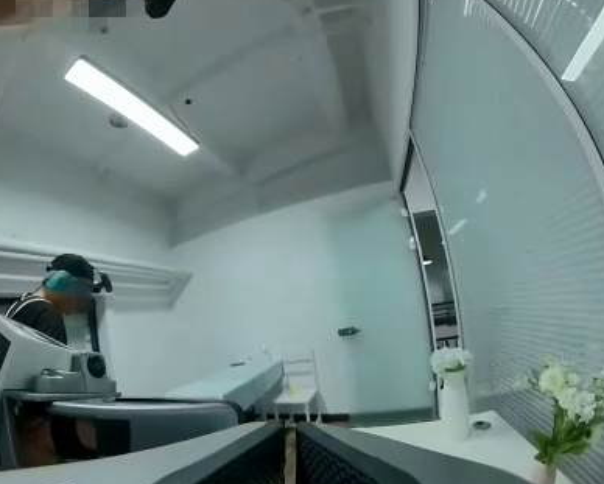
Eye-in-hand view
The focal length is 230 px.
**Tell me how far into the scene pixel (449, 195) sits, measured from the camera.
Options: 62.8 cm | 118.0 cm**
118.0 cm

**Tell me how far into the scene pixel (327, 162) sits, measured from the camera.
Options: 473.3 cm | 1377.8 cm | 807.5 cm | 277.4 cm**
277.4 cm

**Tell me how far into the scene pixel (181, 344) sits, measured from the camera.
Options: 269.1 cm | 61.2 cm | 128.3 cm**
269.1 cm

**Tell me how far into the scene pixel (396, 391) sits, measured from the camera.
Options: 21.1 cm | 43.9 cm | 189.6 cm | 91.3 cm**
189.6 cm

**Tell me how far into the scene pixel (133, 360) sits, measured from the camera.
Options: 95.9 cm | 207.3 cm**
207.3 cm

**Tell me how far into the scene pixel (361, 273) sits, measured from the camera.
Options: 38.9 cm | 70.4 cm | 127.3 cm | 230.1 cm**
230.1 cm

